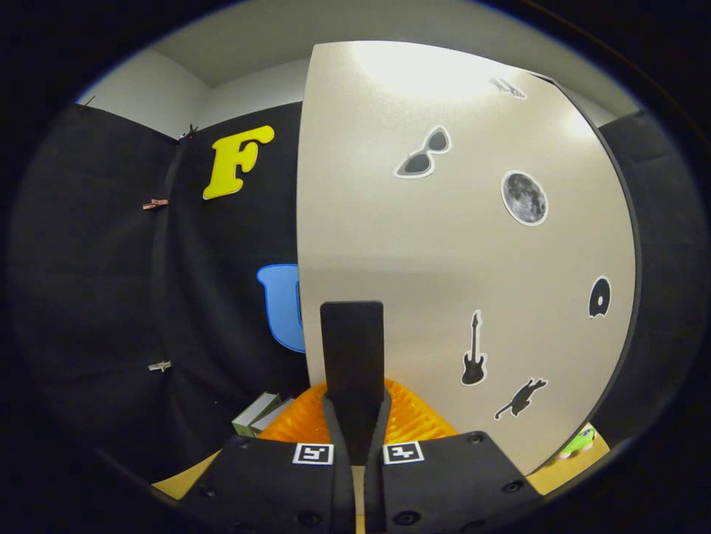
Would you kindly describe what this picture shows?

A wide-angle view from above a dark gripper shows a pale panel decorated with mostly black and grey stickers, beside black curtains bearing colourful letters.

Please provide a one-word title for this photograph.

Stickers

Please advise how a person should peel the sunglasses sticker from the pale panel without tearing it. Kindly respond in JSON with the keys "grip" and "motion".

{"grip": "Lift one edge gently with a fingernail and hold it between finger and thumb.", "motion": "Peel slowly at a low angle, keeping the pull even."}

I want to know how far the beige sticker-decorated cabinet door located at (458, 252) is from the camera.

It's roughly 158mm from the lens.

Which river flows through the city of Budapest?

The Danube flows through Budapest.

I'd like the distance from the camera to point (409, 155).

It's roughly 163mm from the lens.

